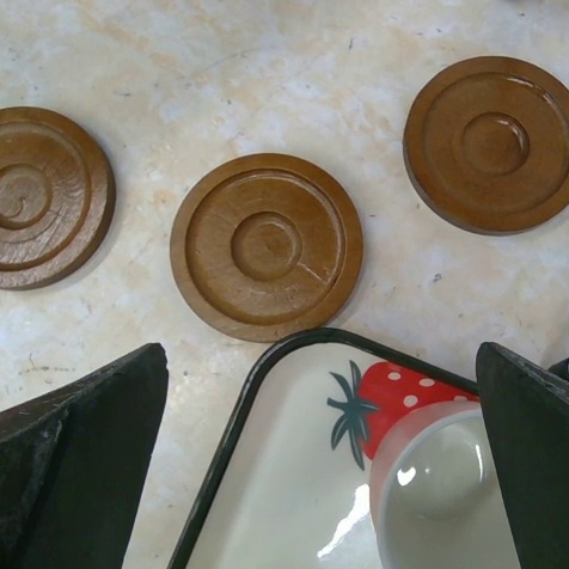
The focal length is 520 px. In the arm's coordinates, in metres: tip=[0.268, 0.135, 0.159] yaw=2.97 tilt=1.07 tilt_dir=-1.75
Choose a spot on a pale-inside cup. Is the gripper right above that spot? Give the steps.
Pale-inside cup: pixel (438, 485)
Spot straight below the gripper: (320, 373)
Error right in the image ≈ 0.064 m
Error up in the image ≈ -0.060 m
Image right, in the arm's axes = (cos(yaw), sin(yaw)) = (cos(2.97), sin(2.97)) = (-0.985, 0.171)
Image up, in the arm's axes = (-sin(yaw), cos(yaw)) = (-0.171, -0.985)
Move = error right * image right + error up * image up = 0.064 * (-0.985, 0.171) + (-0.060) * (-0.171, -0.985) = (-0.053, 0.070) m
Goal = tip + move = (0.268, 0.135) + (-0.053, 0.070) = (0.215, 0.205) m
Distance to move = sqrt((-0.053)^2 + 0.070^2) = 0.088 m
Lined up (within 0.02 m)? 0.088 >= 0.02, so no
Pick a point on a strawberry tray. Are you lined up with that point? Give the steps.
Strawberry tray: pixel (227, 450)
Spot straight below the gripper: (320, 373)
Error right in the image ≈ -0.049 m
Error up in the image ≈ -0.041 m
Image right, in the arm's axes = (cos(yaw), sin(yaw)) = (cos(2.97), sin(2.97)) = (-0.985, 0.171)
Image up, in the arm's axes = (-sin(yaw), cos(yaw)) = (-0.171, -0.985)
Move = error right * image right + error up * image up = -0.049 * (-0.985, 0.171) + (-0.041) * (-0.171, -0.985) = (0.055, 0.032) m
Goal = tip + move = (0.268, 0.135) + (0.055, 0.032) = (0.323, 0.167) m
Distance to move = sqrt(0.055^2 + 0.032^2) = 0.064 m
Lined up (within 0.02 m)? 0.064 >= 0.02, so no
